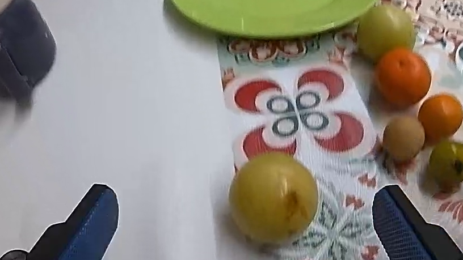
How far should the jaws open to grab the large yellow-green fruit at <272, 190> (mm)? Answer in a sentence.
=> In reality, the large yellow-green fruit at <272, 190> is 45mm wide.
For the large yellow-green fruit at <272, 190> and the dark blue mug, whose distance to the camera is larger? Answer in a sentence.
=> In terms of distance to the camera, between the large yellow-green fruit at <272, 190> and the dark blue mug the larger belongs to the dark blue mug.
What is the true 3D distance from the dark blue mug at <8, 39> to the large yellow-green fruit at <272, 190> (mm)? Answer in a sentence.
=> Measured in 3D, the distance from the dark blue mug at <8, 39> to the large yellow-green fruit at <272, 190> is 252mm.
